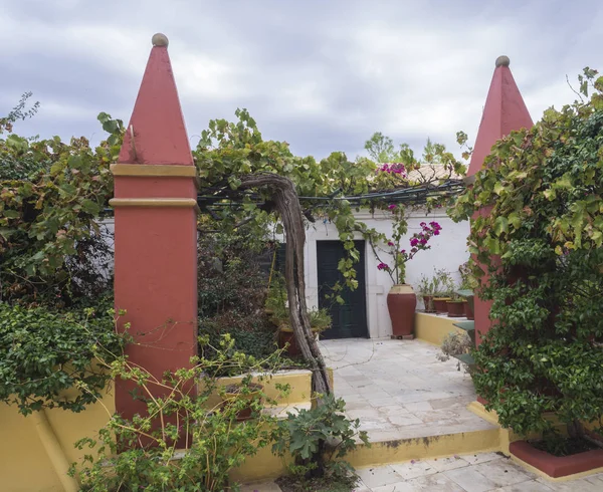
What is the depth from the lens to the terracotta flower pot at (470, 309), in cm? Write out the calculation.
Edges: (469, 297), (470, 320)
Physical span across the view ≈ 38.9 cm
Apparent span = √((470 - 469)² + (320 - 297)²) = 23 px
Focal length ≈ 400 px
Distance from the camera = focal length × physical span / apparent span = 400 × 38.9 / 23 = 676.5 cm
